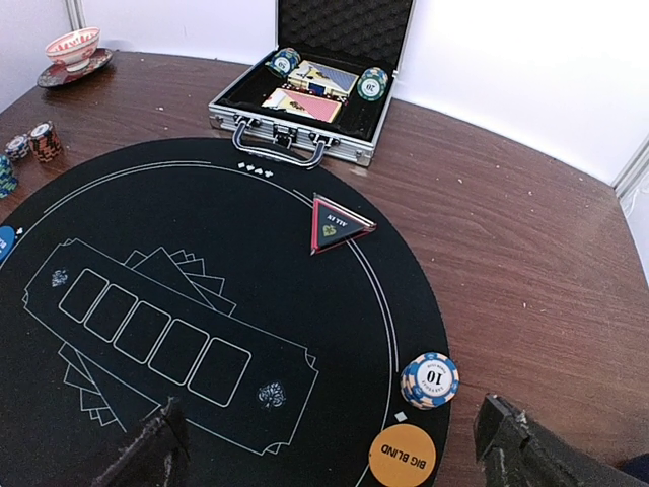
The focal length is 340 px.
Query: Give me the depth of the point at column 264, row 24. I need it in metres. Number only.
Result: 0.489
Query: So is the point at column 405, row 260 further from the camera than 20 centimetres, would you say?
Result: Yes
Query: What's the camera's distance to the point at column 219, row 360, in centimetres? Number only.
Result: 23.3
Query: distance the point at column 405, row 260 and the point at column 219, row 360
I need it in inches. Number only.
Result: 7.2
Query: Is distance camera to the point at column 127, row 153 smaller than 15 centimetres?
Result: No
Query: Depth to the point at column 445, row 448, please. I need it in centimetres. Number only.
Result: 21.2
